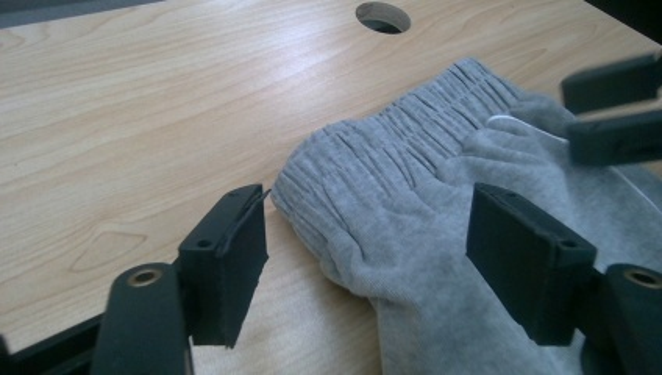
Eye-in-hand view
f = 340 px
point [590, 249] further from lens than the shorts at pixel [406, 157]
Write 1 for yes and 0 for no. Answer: 0
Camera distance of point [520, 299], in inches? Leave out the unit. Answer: 3.0
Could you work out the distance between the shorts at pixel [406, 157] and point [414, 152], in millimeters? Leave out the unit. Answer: 7
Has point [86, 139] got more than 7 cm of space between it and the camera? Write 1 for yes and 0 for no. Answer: 1
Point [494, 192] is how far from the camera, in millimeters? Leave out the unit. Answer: 93
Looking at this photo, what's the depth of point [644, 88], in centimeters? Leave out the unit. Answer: 16.9
